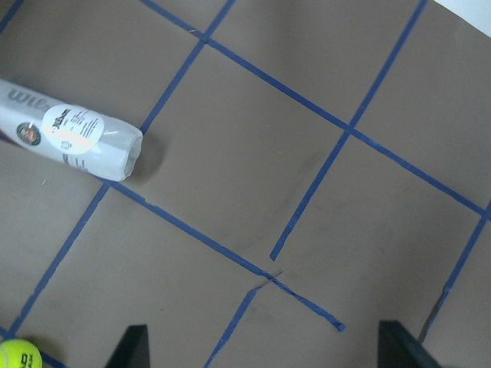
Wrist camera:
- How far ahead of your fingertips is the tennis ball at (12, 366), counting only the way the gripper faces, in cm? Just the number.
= 25.1
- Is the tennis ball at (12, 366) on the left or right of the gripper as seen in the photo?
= left
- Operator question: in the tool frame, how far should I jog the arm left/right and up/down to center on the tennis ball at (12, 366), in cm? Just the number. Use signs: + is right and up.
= (-26.7, -16.6)
